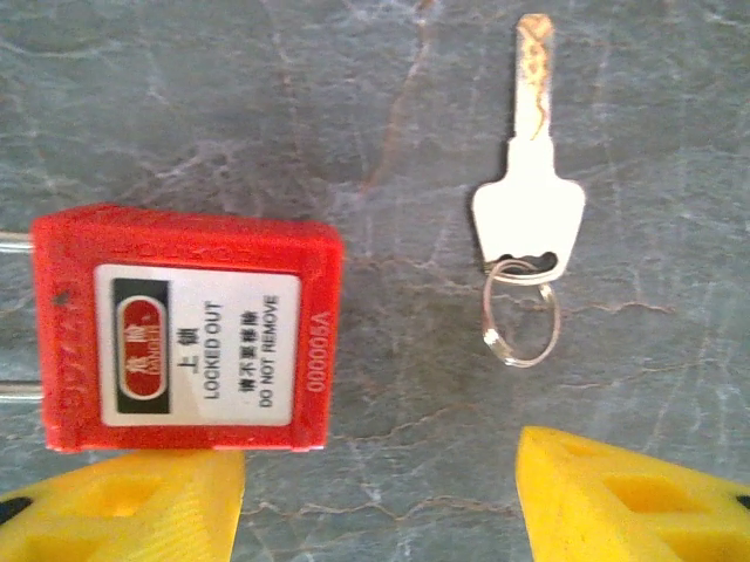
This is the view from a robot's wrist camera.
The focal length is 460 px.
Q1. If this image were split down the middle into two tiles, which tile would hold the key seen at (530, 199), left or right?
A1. Right

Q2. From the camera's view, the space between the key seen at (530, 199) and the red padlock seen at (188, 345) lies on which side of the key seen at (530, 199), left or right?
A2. Left

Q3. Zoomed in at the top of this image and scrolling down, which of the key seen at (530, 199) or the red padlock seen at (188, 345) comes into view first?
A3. The key

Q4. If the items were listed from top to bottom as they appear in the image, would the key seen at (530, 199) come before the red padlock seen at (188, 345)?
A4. Yes

